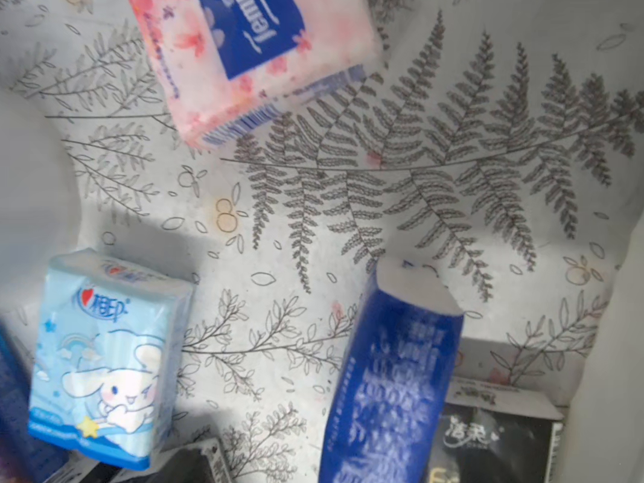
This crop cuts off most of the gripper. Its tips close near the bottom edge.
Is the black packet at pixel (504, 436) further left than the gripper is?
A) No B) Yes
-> A
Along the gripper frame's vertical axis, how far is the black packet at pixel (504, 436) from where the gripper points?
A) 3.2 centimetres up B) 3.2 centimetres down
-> B
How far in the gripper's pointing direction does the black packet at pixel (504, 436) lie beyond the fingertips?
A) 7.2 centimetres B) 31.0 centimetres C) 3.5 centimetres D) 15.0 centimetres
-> C
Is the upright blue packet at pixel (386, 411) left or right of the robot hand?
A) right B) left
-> A
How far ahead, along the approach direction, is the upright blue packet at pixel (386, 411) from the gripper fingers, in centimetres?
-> 2.1 centimetres.
